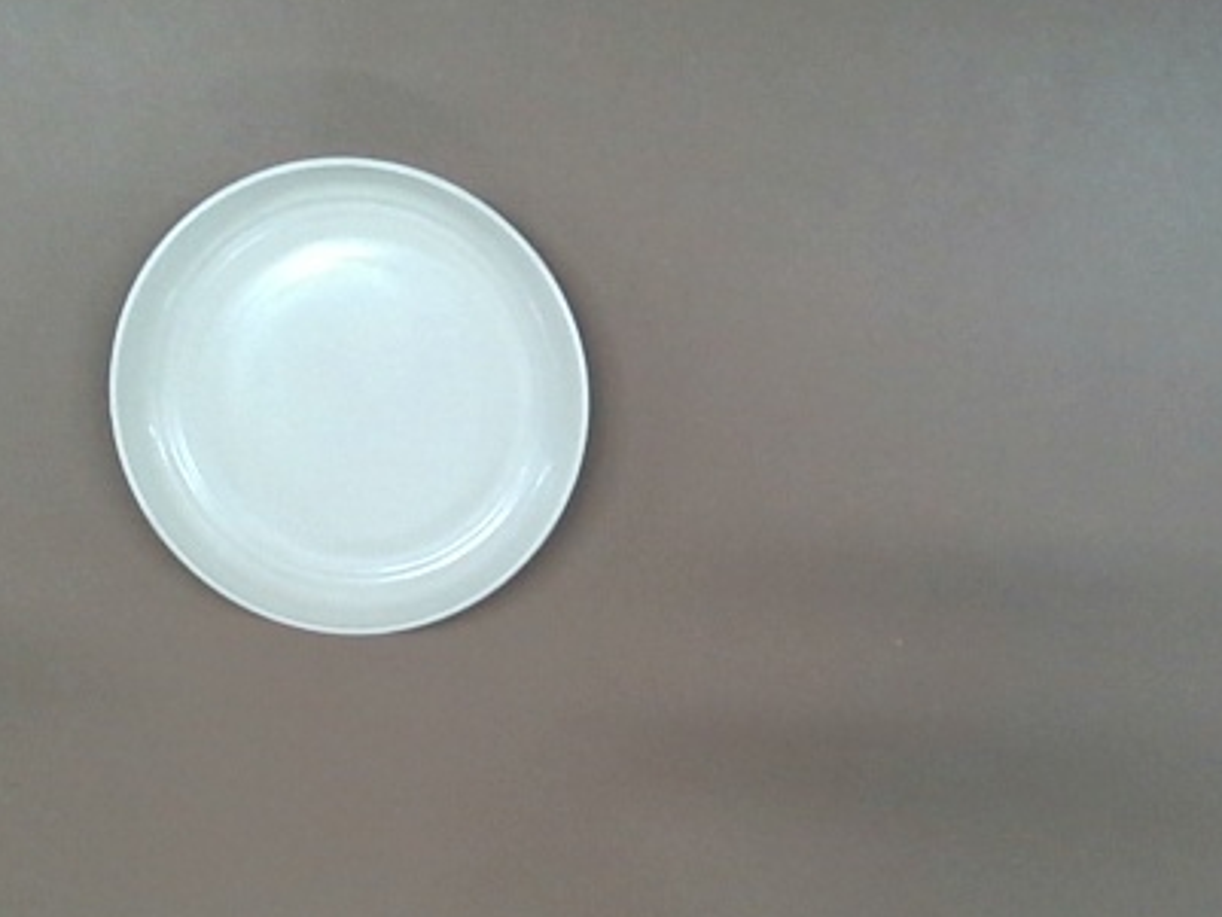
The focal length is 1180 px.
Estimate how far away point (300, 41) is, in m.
0.477
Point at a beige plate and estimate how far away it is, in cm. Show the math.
Pixel: (348, 397)
Edges: (111, 397), (589, 397)
Apparent size = 589 - 111 = 478 px
True size ≈ 19.9 cm
Distance = focal length × true size / apparent size = 1180 × 19.9 / 478 = 49.1 cm
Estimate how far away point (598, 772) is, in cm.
55.9
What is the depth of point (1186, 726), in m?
0.557
